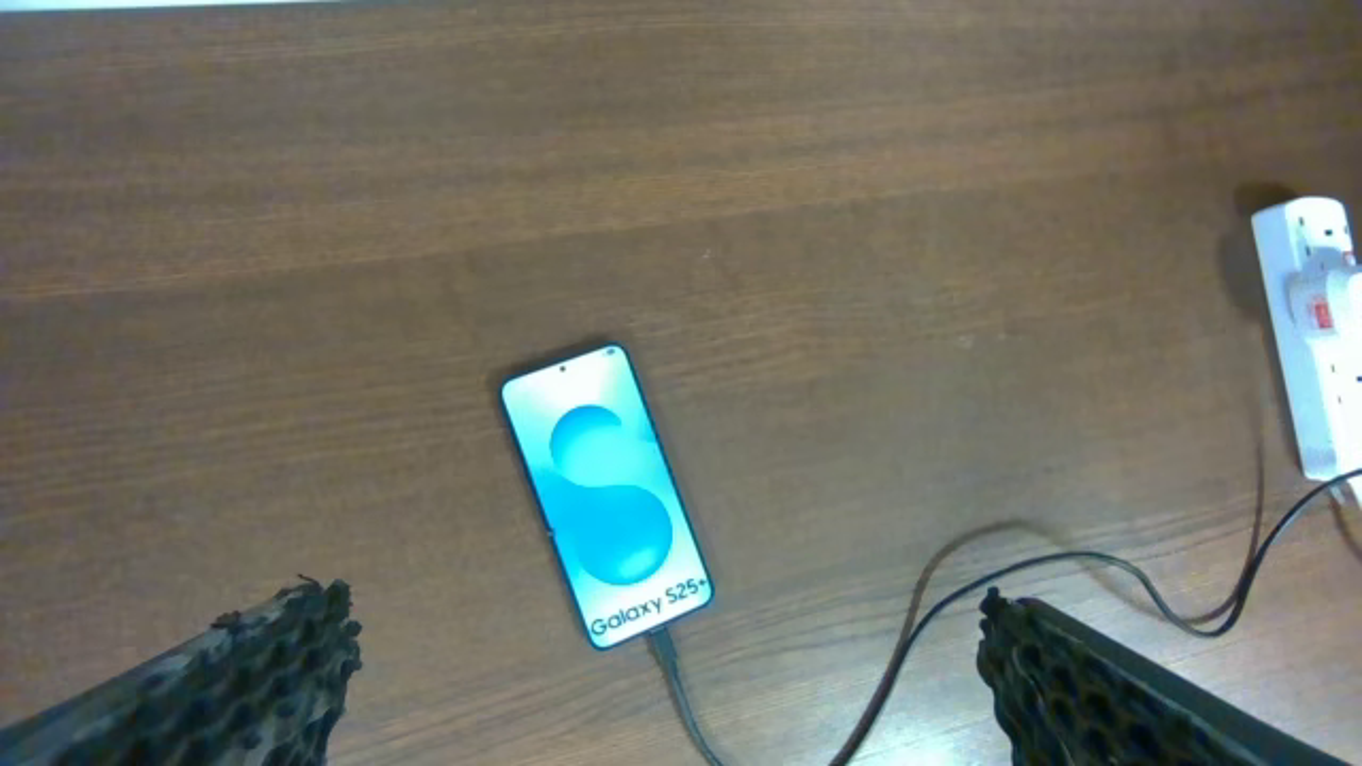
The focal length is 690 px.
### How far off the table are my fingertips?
around 0.302 m

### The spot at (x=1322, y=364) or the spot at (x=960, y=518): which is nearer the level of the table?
the spot at (x=960, y=518)

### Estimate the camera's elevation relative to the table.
around 0.397 m

